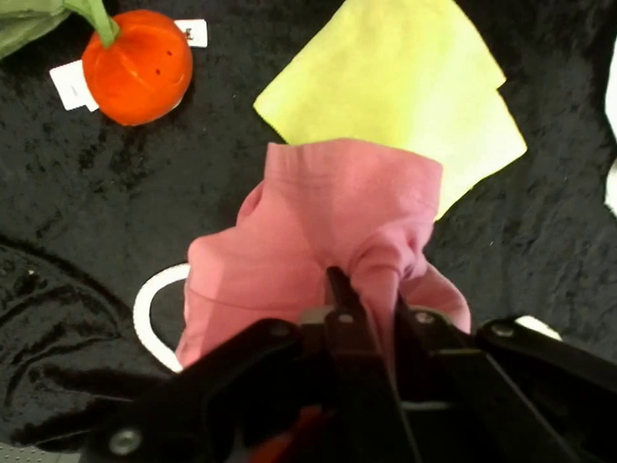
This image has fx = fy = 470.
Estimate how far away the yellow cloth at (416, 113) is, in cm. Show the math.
Physical size ~ 19.7 cm
Edge pixels: (323, 28), (485, 176)
Apparent size = sqrt((485 - 323)**2 + (176 - 28)**2) = 219 px
Distance from the camera = focal length * physical size / apparent size = 470 * 19.7 / 219 = 42.3 cm
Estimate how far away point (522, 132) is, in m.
0.425
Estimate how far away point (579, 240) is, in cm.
45.9
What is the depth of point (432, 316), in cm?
12.8
